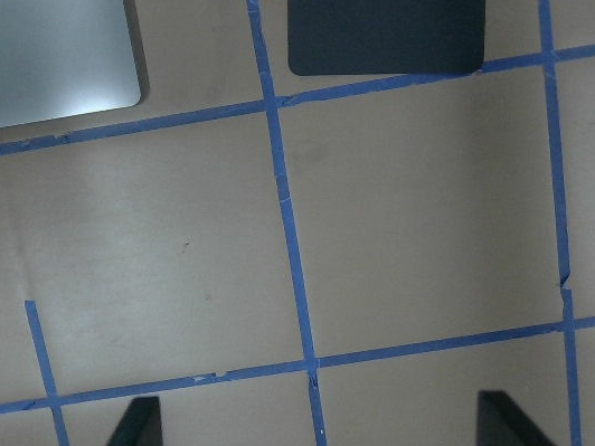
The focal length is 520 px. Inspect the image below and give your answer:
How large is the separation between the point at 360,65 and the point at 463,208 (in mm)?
154

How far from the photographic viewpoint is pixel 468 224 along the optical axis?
466 mm

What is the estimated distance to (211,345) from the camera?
47.9cm

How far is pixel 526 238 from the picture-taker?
18.50 inches

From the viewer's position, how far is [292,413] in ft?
1.615

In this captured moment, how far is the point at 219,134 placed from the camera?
448 mm

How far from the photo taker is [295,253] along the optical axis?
0.467 m

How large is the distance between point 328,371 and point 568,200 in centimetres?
26.3

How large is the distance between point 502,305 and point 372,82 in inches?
9.16

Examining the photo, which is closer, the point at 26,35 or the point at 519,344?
the point at 26,35

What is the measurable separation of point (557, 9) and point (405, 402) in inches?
14.55

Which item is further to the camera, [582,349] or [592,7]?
[582,349]

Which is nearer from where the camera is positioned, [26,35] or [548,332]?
[26,35]

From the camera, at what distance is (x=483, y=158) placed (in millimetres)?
457

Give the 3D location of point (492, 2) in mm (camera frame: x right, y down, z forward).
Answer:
(162, -183, 436)

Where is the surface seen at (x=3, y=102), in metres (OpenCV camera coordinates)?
(-0.248, -0.102, 0.429)

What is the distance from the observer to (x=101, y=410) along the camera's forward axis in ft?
1.599

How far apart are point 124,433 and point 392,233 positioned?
0.367 metres

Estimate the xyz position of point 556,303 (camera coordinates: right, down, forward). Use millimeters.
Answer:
(234, 73, 481)

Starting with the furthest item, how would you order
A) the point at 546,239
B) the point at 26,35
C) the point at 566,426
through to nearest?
1. the point at 566,426
2. the point at 546,239
3. the point at 26,35

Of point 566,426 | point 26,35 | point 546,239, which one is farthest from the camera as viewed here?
point 566,426

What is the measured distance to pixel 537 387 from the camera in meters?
0.494

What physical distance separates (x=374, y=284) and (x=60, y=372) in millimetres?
303
